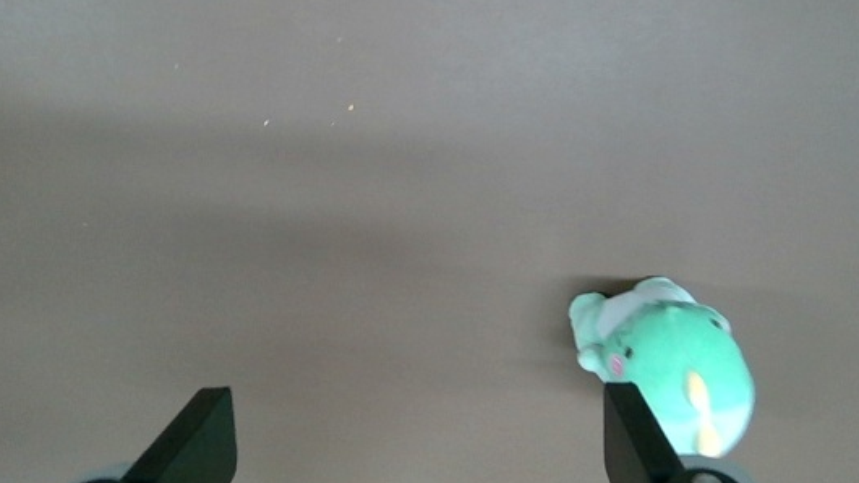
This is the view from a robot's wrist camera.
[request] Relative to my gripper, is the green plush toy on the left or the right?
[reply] Right.
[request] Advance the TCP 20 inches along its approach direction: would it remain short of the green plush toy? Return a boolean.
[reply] False
